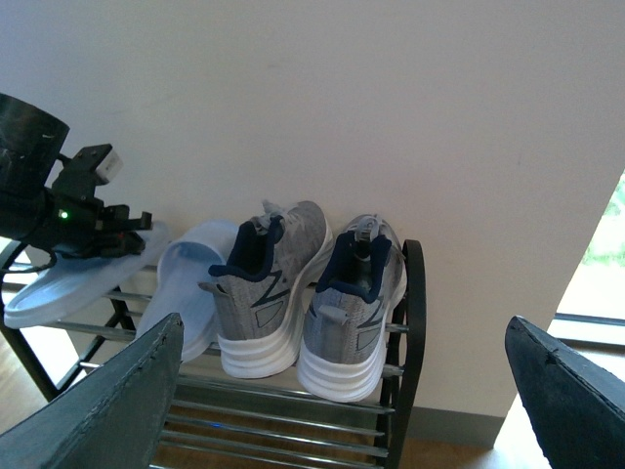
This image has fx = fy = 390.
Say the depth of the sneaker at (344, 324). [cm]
32.1

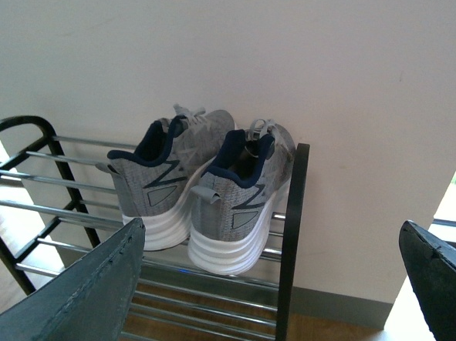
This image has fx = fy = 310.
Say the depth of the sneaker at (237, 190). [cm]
29.2

